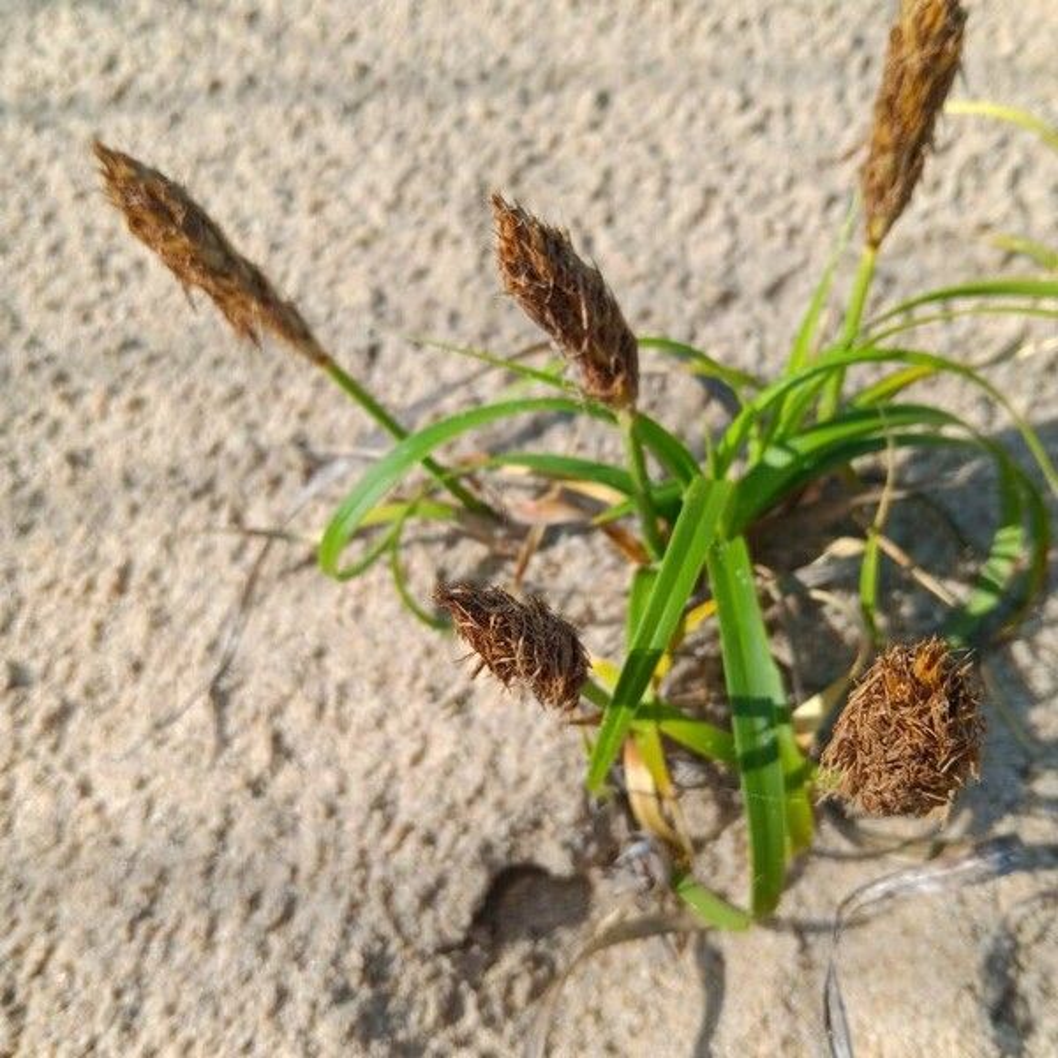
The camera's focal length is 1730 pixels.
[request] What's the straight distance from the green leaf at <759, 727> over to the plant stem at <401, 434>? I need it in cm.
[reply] 6.9 cm
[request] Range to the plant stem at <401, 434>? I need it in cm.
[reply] 25.7 cm
